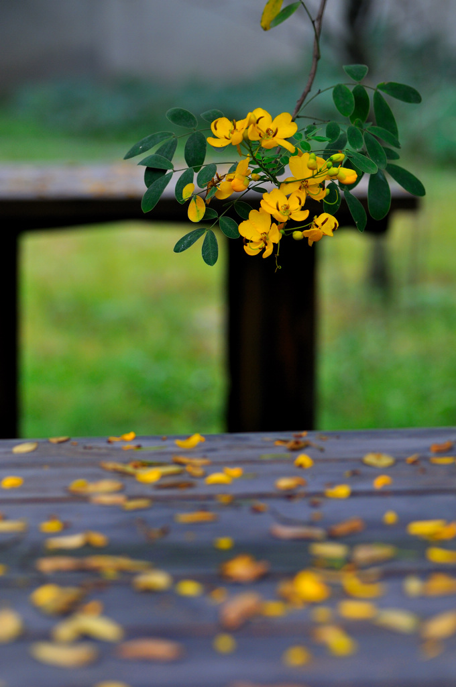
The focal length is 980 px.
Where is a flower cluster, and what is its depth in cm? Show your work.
Pixel: (267, 173)
Edges: (212, 121), (332, 235)
Span in the image = sqrt((332 - 212)^2 + (235 - 121)^2) = 166 px
Physical span ≈ 12.1 cm
Depth = focal length * physical span / span in the image = 980 * 12.1 / 166 = 71.4 cm
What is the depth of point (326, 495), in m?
0.73
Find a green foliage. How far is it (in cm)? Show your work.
Pixel: (147, 143)
Edges: (123, 156), (171, 131)
Span in the image = sqrt((171 - 123)^2 + (156 - 131)^2) = 54 px
Physical span ≈ 4.1 cm
Depth = focal length * physical span / span in the image = 980 * 4.1 / 54 = 74.4 cm
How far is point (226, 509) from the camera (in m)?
0.72
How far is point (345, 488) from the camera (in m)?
0.74
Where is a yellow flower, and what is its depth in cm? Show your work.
Pixel: (259, 233)
Edges: (255, 210), (263, 257)
Span in the image = sqrt((263 - 255)^2 + (257 - 210)^2) = 48 px
Physical span ≈ 3.6 cm
Depth = focal length * physical span / span in the image = 980 * 3.6 / 48 = 73.5 cm
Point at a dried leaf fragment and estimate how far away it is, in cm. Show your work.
Pixel: (64, 654)
Edges: (30, 652), (97, 656)
Span in the image = sqrt((97 - 30)^2 + (656 - 652)^2) = 67 px
Physical span ≈ 3.9 cm
Depth = focal length * physical span / span in the image = 980 * 3.9 / 67 = 57.0 cm
